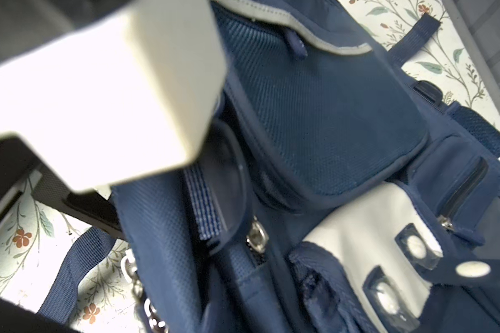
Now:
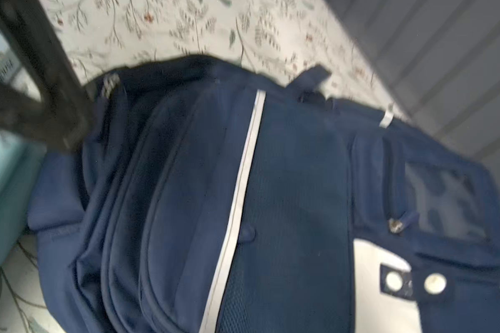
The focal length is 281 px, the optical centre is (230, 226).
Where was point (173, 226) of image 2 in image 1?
hidden
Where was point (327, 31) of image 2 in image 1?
out of view
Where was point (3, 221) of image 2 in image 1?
hidden
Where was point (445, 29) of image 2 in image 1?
out of view
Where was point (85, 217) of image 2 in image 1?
hidden
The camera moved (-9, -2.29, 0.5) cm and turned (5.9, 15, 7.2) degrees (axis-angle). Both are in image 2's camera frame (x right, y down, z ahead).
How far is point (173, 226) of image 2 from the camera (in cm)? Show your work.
Same point in image 1: hidden, so can't triangulate
Depth: about 19.3 cm
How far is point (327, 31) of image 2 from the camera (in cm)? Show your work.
Same point in image 1: out of view, so can't triangulate
Depth: about 47.5 cm
